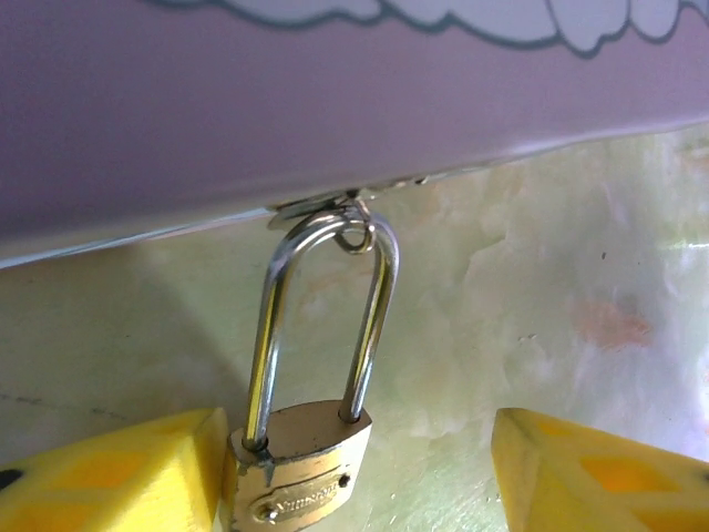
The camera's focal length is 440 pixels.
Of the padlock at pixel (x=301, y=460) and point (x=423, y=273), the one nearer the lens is the padlock at pixel (x=301, y=460).
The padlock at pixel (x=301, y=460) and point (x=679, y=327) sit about 23.8 centimetres from each other.
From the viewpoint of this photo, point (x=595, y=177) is 18.9 centimetres away.
